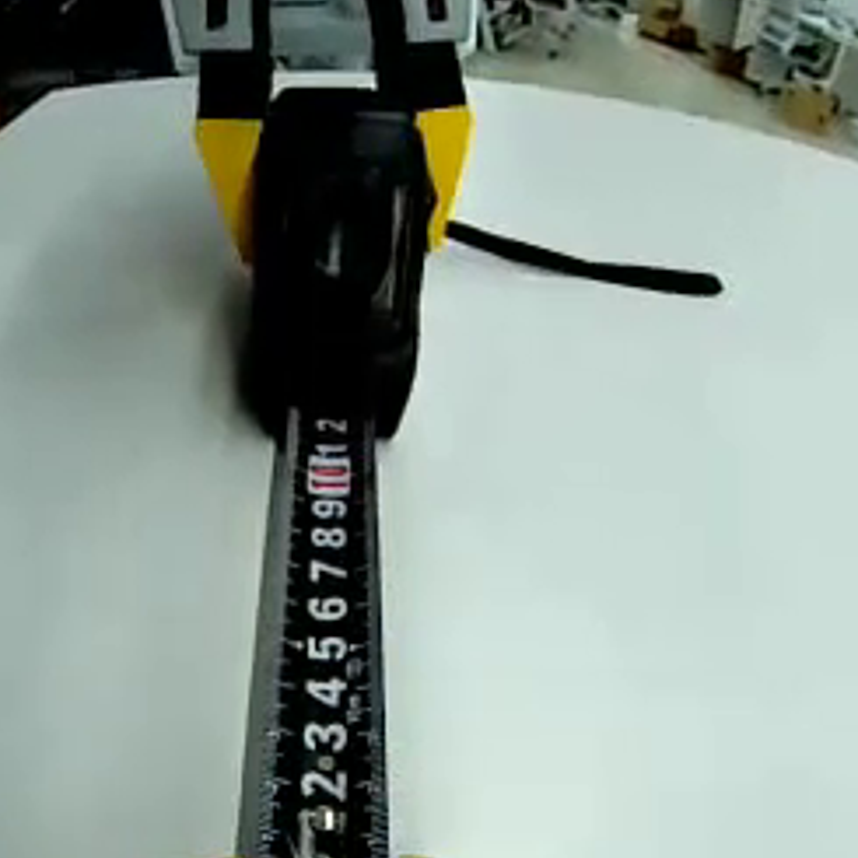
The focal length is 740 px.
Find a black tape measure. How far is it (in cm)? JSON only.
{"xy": [320, 842], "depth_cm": 12.2}
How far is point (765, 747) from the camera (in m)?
0.145
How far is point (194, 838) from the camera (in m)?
0.133
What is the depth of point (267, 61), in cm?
20.0
